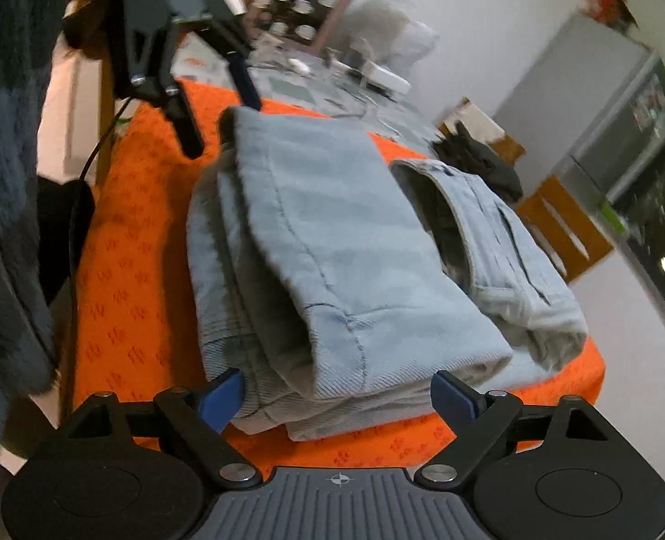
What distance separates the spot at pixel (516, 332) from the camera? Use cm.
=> Roughly 32.7 cm
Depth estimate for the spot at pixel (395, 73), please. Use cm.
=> Roughly 93.5 cm
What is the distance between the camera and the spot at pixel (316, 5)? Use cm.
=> Roughly 77.6 cm
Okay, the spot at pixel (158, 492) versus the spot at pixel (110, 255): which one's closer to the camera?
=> The spot at pixel (158, 492)
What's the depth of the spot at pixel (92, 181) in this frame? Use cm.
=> Roughly 116.3 cm
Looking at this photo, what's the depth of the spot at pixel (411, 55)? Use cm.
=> Roughly 86.9 cm
